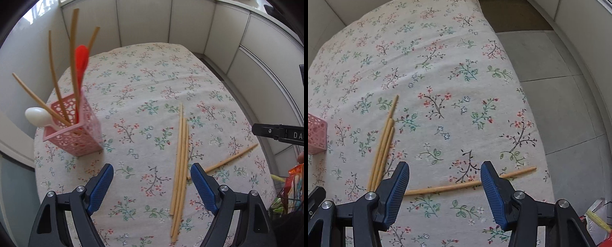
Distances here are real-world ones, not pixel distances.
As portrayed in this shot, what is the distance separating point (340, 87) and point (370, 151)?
0.690 feet

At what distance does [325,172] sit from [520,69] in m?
0.748

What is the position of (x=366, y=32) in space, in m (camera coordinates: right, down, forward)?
(-0.273, -0.276, 0.354)

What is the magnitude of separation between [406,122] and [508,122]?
157mm

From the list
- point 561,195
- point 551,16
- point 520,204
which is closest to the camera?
point 520,204

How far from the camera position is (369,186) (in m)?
0.212

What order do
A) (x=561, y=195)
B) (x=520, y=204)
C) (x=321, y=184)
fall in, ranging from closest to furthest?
(x=520, y=204) < (x=321, y=184) < (x=561, y=195)

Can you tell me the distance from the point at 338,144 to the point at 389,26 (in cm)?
32.8

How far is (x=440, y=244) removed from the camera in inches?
7.13

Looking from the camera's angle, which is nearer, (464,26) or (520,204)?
(520,204)

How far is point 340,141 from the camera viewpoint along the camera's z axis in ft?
0.815

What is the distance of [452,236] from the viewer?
18.4cm

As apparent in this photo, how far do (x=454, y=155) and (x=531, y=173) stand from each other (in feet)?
0.375

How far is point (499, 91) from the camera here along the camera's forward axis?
23.9 centimetres

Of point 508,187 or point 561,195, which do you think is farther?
point 561,195

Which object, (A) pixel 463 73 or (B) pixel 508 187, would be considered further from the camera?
(A) pixel 463 73

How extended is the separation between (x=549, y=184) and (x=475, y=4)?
1.588ft

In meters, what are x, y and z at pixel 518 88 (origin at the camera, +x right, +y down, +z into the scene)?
(0.098, -0.057, 0.244)

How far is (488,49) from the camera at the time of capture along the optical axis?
270 millimetres

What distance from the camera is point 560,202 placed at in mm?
67

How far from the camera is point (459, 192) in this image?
204 mm

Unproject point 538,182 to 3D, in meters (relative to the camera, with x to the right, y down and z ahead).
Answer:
(0.114, 0.082, 0.194)

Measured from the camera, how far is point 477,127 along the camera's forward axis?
22.9 cm
